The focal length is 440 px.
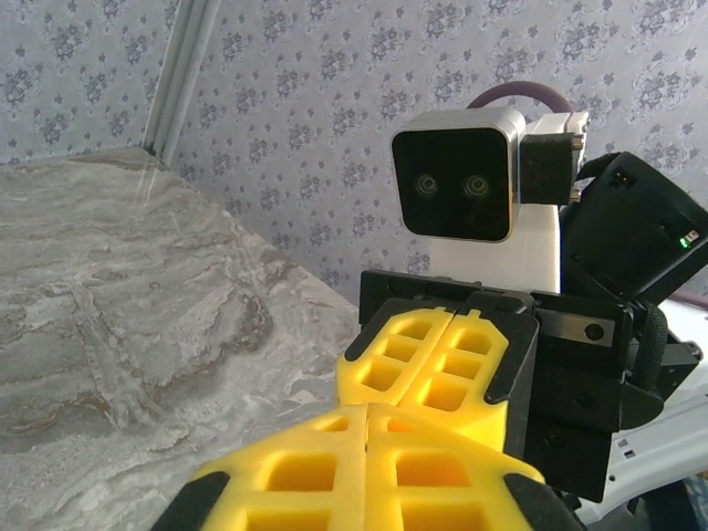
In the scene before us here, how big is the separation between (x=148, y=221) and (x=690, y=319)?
63.4cm

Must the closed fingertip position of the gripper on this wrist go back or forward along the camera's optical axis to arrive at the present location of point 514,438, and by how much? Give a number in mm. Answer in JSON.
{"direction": "forward", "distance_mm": 33}

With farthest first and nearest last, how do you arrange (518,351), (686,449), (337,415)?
(686,449) > (518,351) > (337,415)

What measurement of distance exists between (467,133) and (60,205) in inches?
23.97

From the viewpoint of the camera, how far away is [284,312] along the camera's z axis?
0.63 m

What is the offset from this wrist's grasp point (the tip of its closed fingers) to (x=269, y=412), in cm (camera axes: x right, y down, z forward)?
(-9.5, 13.1, 39.8)

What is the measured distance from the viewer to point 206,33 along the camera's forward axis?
730mm

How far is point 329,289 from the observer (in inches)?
28.62

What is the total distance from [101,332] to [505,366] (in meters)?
0.46

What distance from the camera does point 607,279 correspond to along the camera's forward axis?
195mm

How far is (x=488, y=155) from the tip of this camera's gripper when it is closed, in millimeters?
90

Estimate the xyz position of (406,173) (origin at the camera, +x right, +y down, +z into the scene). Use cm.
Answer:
(1.8, -3.0, 14.2)

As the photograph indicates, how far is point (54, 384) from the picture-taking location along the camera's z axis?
39.7 cm

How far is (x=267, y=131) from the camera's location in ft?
2.45

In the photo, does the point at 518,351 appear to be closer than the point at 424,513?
No

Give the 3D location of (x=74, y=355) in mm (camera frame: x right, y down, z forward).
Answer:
(-276, 89, 427)

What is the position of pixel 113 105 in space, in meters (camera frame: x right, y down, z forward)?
(-0.393, -0.264, 0.709)

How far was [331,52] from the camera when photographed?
658 mm

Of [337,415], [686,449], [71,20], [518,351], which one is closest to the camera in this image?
[337,415]

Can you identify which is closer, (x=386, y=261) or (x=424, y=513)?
(x=424, y=513)

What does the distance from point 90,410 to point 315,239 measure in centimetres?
45.4

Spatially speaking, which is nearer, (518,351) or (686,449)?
(518,351)

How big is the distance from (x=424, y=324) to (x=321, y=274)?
2.140 feet

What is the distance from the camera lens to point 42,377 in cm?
39.7

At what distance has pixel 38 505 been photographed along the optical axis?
32.7 cm

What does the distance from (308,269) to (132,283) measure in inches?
12.89

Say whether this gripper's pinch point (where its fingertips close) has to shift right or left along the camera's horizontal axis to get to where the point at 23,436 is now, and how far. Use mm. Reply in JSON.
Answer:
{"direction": "left", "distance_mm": 273}
